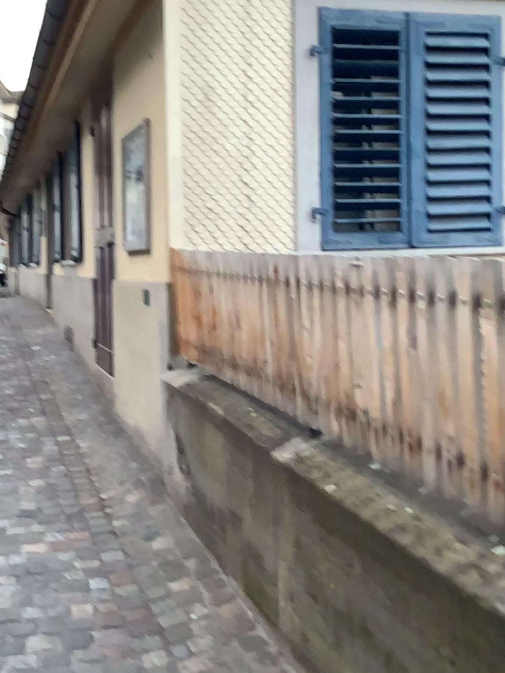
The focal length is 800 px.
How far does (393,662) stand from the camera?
1.95 meters

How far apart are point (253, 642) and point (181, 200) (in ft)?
7.13

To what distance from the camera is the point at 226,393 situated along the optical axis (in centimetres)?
328

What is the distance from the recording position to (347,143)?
4.28m

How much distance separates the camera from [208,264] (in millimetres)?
3169

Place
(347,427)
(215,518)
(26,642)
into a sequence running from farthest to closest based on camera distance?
1. (215,518)
2. (26,642)
3. (347,427)

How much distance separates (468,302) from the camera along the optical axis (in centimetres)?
173

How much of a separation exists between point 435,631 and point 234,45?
3163 millimetres

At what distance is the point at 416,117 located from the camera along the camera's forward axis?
4.36m

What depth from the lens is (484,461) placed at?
1.73 metres

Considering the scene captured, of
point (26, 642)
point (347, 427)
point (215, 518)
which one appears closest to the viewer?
point (347, 427)

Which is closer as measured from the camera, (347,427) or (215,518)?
(347,427)

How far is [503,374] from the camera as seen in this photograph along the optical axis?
64.2 inches

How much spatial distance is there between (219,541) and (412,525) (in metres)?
1.47

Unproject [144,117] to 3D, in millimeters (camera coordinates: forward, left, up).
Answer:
(4339, 601, 1212)

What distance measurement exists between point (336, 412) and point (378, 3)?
2.78 m

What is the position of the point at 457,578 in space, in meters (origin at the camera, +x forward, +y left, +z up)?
(1.67, -0.41, -0.48)

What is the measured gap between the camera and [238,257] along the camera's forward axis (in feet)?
9.71

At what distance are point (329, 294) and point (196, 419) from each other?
1253mm

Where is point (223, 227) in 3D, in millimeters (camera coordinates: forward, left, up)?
(4075, 150, 560)

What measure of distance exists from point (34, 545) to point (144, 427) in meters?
1.28

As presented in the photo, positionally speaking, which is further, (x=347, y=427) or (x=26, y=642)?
(x=26, y=642)
